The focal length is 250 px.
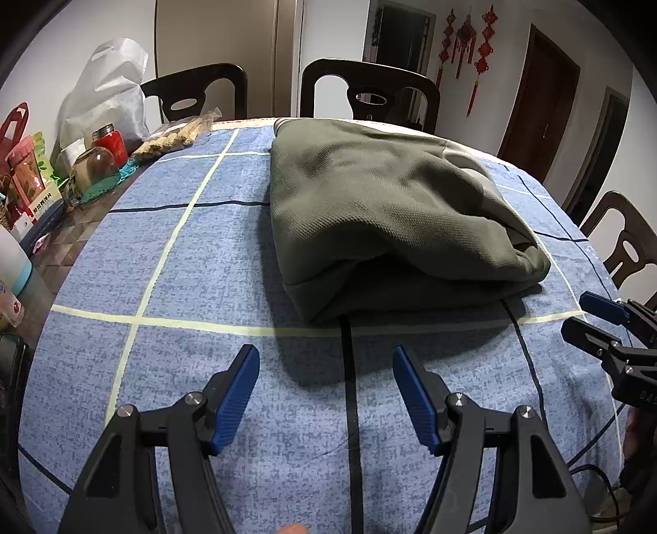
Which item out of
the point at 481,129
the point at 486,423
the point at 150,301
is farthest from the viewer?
the point at 481,129

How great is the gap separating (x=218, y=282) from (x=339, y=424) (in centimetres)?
13.7

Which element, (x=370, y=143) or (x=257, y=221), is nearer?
(x=370, y=143)

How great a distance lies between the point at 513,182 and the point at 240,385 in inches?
25.10

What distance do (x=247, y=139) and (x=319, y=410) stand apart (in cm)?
44.0

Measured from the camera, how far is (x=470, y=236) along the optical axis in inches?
5.45

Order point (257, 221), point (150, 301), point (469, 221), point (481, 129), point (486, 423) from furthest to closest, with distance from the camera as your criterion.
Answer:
1. point (481, 129)
2. point (257, 221)
3. point (150, 301)
4. point (469, 221)
5. point (486, 423)

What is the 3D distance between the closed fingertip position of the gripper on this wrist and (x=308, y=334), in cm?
3.9

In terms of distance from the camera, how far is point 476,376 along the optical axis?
0.153 meters

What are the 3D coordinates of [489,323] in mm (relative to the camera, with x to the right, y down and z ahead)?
(141, 35, 184)

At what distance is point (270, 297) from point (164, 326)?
3.38 inches

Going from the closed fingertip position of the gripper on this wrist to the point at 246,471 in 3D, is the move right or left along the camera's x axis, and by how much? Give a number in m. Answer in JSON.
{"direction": "left", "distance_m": 0.043}

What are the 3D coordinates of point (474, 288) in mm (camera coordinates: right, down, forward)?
(119, 5, 177)

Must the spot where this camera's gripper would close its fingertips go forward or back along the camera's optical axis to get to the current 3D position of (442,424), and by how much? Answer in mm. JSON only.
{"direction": "back", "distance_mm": 65}

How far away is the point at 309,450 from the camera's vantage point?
0.119 meters

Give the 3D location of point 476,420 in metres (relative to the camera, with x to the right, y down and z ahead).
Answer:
(0.049, 0.044, 0.062)

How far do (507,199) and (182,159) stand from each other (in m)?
0.577

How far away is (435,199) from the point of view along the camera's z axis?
0.168m

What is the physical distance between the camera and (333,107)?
0.650m

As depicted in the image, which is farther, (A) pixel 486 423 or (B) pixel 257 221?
(B) pixel 257 221

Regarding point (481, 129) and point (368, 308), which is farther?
point (481, 129)

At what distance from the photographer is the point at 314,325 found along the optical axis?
0.173 m

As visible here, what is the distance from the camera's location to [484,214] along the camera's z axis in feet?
0.624

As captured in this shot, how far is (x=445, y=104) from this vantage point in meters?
2.205

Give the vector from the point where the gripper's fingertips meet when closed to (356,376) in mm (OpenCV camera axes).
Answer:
(20, 24, 21)

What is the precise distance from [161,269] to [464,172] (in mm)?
277

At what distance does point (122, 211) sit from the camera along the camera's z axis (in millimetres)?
243
